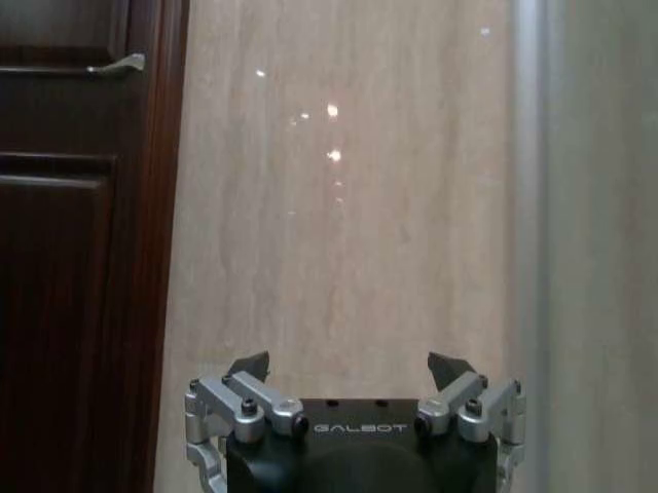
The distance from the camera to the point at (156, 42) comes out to 53.2 cm.
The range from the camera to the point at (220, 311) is 49.8 cm.
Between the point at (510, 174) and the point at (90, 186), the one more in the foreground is the point at (510, 174).
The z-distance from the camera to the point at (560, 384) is 48.7 cm.
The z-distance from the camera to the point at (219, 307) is 49.9 cm.
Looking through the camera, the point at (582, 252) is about 45.5 cm away.
